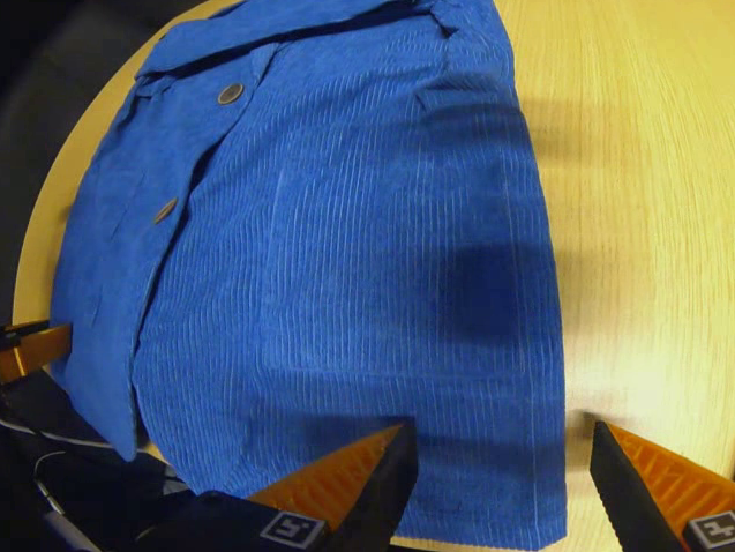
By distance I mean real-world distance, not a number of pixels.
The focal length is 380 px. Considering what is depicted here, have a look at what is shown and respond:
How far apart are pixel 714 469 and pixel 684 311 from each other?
3.31 inches

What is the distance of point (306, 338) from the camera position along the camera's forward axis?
0.147 meters

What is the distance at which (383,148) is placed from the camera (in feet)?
0.528

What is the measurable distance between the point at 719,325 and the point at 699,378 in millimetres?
28

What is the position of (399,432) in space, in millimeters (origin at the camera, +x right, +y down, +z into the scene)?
(8, 62, 122)

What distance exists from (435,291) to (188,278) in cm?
12.3

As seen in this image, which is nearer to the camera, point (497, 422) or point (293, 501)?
point (293, 501)

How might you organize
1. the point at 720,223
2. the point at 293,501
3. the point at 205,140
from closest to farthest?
the point at 293,501 < the point at 720,223 < the point at 205,140

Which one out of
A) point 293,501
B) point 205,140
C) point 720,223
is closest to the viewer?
point 293,501

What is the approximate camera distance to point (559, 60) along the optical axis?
164 millimetres

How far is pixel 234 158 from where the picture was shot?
19.0 cm

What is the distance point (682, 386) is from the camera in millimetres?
99

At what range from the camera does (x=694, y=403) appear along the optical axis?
0.095 meters

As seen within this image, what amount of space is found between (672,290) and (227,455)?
21.4 cm

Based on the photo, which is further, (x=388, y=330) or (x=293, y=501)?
(x=388, y=330)

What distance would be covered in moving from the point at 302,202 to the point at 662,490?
0.600 feet

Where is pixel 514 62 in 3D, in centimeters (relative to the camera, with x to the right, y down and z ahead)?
(6.5, -13.2, 15.8)

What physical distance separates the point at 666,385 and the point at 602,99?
166 millimetres

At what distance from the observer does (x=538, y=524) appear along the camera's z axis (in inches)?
3.75

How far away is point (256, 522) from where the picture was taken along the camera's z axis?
0.237 feet

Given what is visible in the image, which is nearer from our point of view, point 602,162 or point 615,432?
point 615,432

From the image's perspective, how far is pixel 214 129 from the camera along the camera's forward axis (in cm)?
20.6

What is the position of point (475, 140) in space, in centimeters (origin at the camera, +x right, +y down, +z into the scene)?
(4.2, -6.7, 14.6)
